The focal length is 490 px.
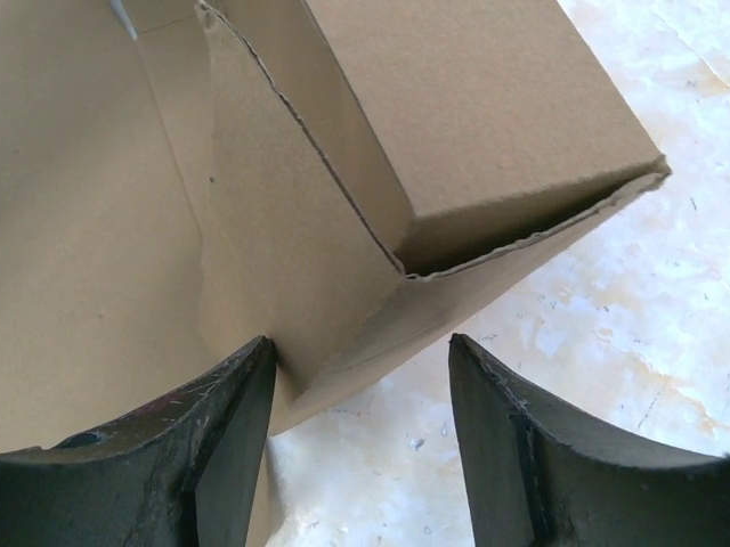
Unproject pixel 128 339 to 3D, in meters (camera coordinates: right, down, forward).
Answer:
(-0.123, 0.034, 0.257)

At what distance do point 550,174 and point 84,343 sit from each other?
0.253 meters

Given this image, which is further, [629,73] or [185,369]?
[629,73]

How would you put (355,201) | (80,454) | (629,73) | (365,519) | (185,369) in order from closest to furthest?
(80,454)
(355,201)
(365,519)
(185,369)
(629,73)

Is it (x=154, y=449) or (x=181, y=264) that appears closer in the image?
(x=154, y=449)

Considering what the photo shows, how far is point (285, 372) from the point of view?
0.151 metres

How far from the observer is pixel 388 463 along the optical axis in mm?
237

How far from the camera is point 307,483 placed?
23.5 centimetres

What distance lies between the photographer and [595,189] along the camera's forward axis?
89mm

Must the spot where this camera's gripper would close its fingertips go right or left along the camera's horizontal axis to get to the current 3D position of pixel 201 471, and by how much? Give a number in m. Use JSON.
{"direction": "left", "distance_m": 0.027}

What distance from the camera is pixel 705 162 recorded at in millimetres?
283

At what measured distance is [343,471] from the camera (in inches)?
9.30

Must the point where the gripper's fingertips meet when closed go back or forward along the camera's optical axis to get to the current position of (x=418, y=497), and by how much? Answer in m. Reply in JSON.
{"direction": "forward", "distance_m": 0.083}

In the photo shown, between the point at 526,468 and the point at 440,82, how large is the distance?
0.066 metres

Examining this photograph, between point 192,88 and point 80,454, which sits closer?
point 80,454

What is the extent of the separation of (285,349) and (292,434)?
11.6cm

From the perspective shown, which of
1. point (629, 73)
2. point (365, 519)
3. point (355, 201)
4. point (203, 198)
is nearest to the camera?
point (355, 201)

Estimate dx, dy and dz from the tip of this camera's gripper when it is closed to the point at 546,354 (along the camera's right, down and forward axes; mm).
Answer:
(94, 20, 102)

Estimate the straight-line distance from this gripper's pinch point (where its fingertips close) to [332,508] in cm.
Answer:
12.3

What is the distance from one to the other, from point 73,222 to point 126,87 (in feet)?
0.301

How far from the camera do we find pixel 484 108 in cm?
8.6

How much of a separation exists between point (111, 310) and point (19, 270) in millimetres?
58

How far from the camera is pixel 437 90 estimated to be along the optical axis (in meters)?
0.085

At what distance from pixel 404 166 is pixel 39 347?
257 mm

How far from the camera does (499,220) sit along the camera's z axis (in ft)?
0.276

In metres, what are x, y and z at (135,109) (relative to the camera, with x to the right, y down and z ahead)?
(-0.139, -0.099, 0.299)

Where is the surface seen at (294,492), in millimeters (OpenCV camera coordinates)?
(-33, 104, 234)
